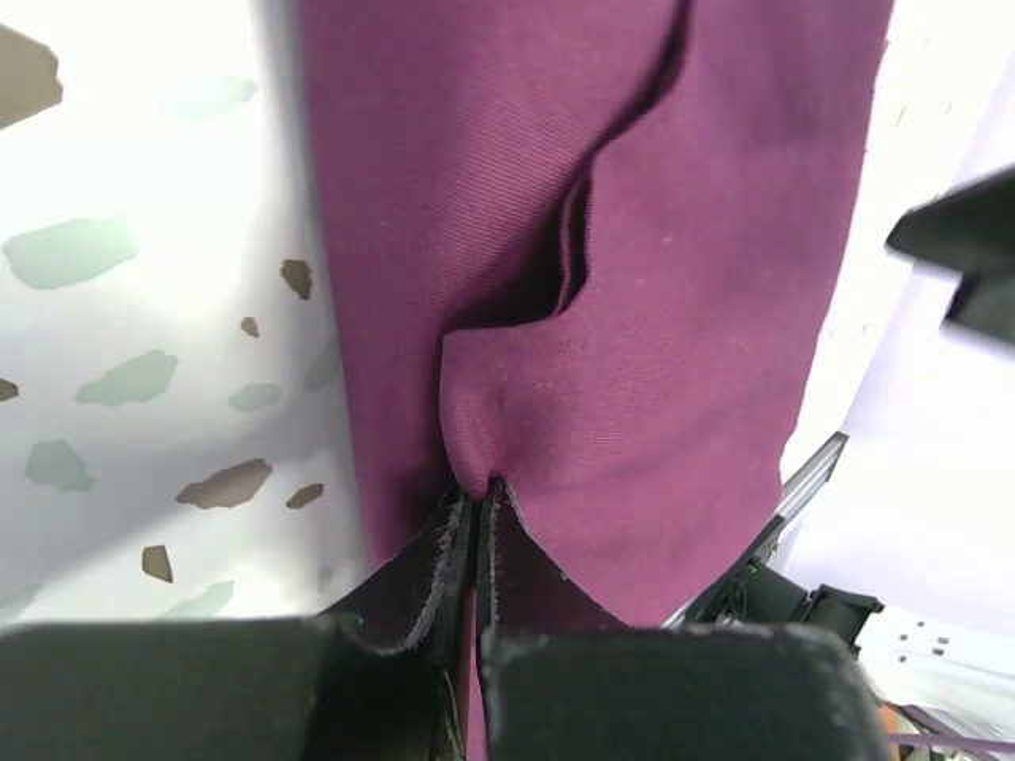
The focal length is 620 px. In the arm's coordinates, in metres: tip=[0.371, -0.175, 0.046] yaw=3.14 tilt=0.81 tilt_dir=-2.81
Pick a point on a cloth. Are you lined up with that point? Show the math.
Cloth: pixel (587, 198)
Where the gripper would land, going straight down: (391, 419)
Gap right in the picture ≈ 0.035 m
Gap up in the picture ≈ 0.061 m
Picture right, in the arm's axes = (cos(yaw), sin(yaw)) = (cos(3.14), sin(3.14)) = (-1.000, 0.002)
Picture up, in the arm's axes = (-sin(yaw), cos(yaw)) = (-0.002, -1.000)
Move = gap right × picture right + gap up × picture up = 0.035 × (-1.000, 0.002) + 0.061 × (-0.002, -1.000) = (-0.035, -0.061) m
Target = tip + move = (0.371, -0.175) + (-0.035, -0.061) = (0.336, -0.236) m
Distance to move = √((-0.035)² + (-0.061)²) = 0.070 m
Lined up (within 0.02 m)? 0.070 ≥ 0.02, so no
